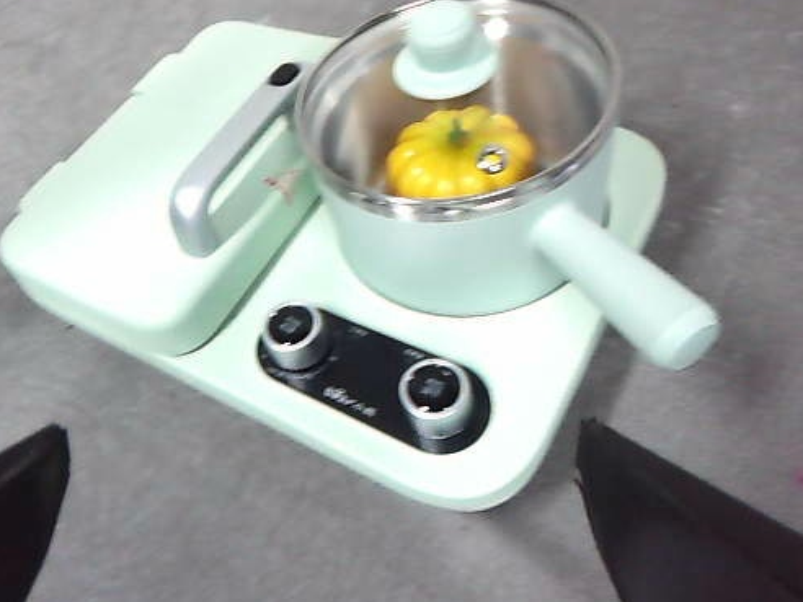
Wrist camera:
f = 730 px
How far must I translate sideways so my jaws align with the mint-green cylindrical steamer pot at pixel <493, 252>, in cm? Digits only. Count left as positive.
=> -8.1
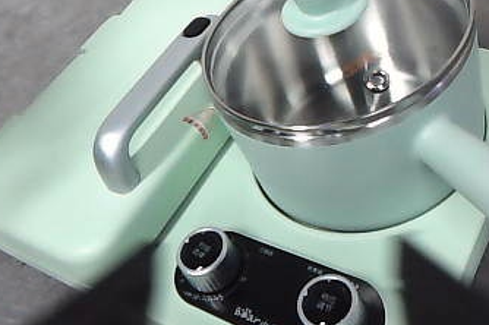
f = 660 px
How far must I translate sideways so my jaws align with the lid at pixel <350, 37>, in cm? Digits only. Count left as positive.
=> -4.3
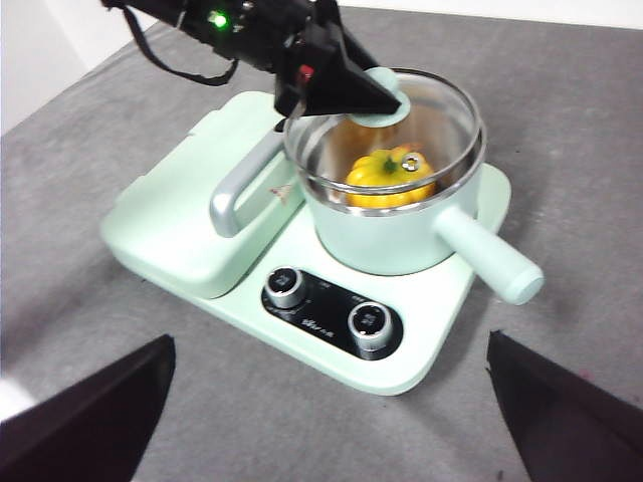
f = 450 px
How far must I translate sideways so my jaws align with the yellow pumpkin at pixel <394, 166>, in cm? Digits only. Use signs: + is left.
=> -5.7
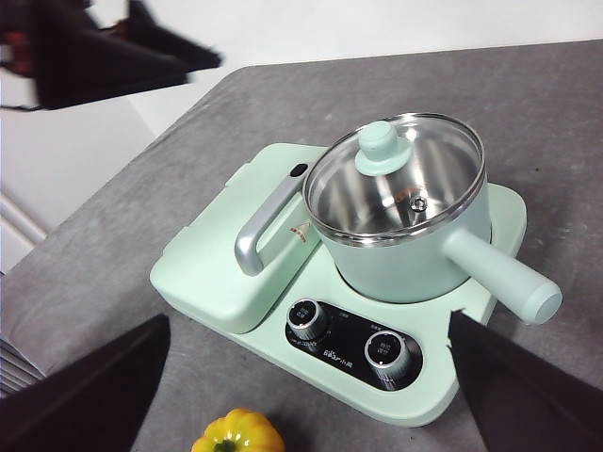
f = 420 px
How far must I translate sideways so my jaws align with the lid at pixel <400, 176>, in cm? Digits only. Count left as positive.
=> -7.9
